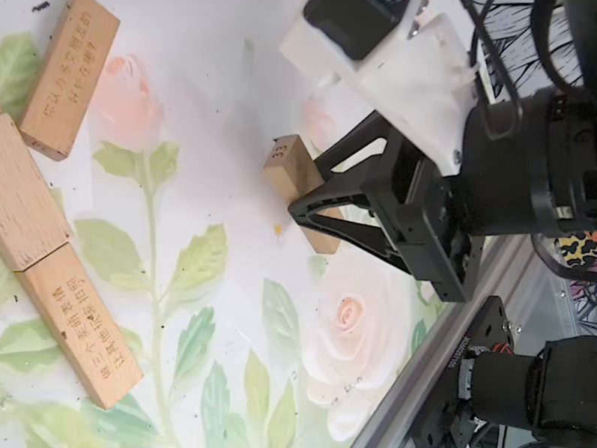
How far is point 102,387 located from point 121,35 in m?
0.17

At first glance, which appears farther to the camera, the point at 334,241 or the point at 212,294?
the point at 334,241

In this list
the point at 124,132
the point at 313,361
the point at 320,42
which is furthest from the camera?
the point at 313,361

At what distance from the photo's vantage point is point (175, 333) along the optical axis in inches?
10.95

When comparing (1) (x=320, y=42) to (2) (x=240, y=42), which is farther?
(2) (x=240, y=42)

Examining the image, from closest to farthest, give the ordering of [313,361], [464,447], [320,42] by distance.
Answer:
[320,42], [313,361], [464,447]

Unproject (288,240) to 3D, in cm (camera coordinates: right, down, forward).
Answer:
(-0.9, 1.1, 35.2)

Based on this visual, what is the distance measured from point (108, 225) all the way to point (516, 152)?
193 millimetres

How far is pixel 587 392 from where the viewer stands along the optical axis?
417 millimetres

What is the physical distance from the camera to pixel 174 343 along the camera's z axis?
278 mm

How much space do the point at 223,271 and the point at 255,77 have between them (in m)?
0.12

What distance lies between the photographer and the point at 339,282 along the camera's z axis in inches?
15.33

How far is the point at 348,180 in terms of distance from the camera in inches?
10.40

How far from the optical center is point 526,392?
45.7 centimetres

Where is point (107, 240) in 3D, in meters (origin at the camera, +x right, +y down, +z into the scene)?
(-0.101, 0.008, 0.253)

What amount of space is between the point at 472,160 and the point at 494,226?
0.03 meters

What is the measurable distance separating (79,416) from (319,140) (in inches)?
9.53

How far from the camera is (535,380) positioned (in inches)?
18.18

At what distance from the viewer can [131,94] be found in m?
0.27

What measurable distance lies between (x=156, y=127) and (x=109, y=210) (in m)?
0.05

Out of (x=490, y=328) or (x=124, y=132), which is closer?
(x=124, y=132)

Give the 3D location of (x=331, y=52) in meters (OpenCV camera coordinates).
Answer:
(0.011, -0.064, 0.208)

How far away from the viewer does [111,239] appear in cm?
25.5
